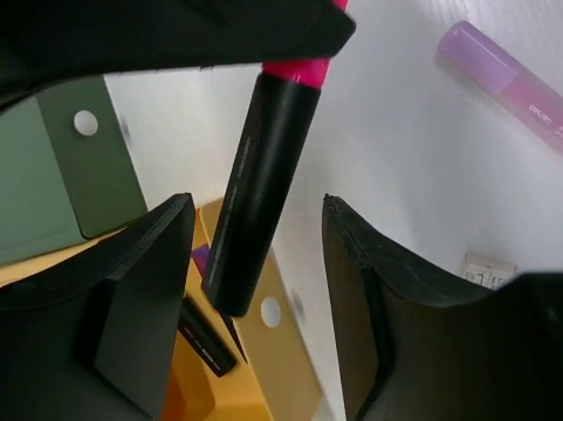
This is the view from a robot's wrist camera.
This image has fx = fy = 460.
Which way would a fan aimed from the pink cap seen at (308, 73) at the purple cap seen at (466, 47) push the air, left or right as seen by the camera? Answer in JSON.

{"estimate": "right"}

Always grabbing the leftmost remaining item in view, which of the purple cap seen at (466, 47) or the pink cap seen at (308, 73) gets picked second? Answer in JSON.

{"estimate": "the purple cap"}

